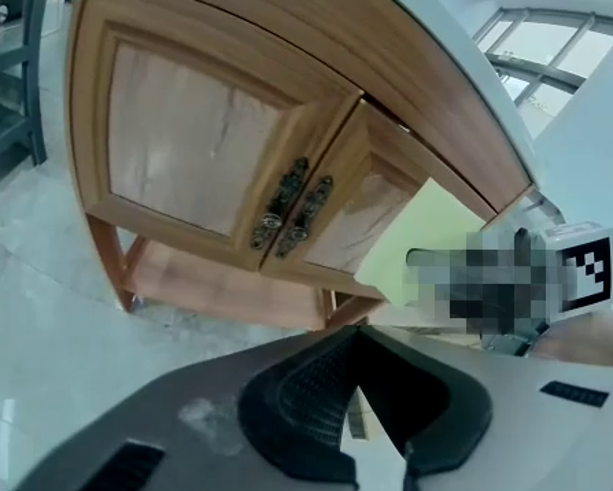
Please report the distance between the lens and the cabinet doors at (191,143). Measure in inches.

Close to 7.2 inches.

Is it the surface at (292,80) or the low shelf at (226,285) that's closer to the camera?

The surface at (292,80) is in front.

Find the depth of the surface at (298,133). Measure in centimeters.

Roughly 16.9 centimeters.

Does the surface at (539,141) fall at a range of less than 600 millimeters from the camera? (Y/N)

N.

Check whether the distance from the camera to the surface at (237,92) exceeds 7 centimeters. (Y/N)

Y.

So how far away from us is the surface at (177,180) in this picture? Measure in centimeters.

Approximately 21.4 centimeters.

